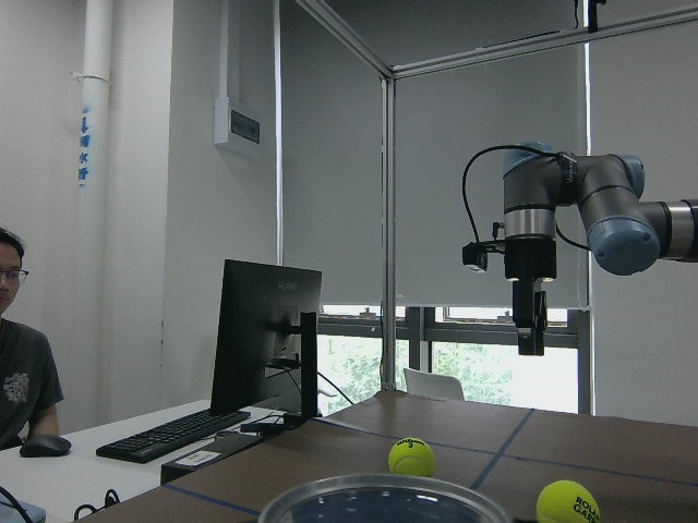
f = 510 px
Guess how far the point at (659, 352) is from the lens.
Estimated at 210.2 centimetres.
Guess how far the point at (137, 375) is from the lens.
Estimated at 231.2 centimetres.
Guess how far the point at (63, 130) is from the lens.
Estimated at 250.2 centimetres.
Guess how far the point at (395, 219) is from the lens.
Estimated at 146.0 centimetres.
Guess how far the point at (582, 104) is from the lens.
Estimated at 237.7 centimetres.
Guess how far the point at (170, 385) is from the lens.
Estimated at 230.0 centimetres.
